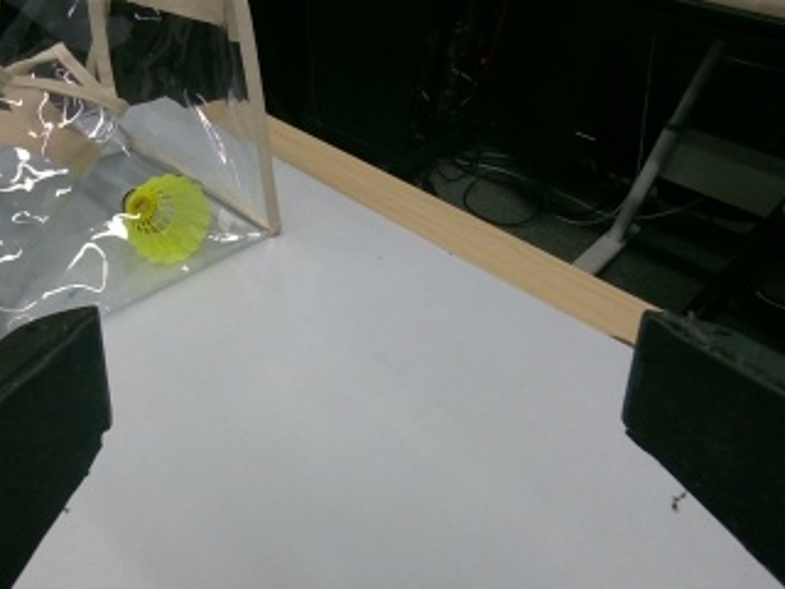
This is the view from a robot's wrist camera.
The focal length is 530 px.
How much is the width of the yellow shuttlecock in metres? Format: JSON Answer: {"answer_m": 0.067}
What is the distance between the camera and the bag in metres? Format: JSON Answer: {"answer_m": 0.403}
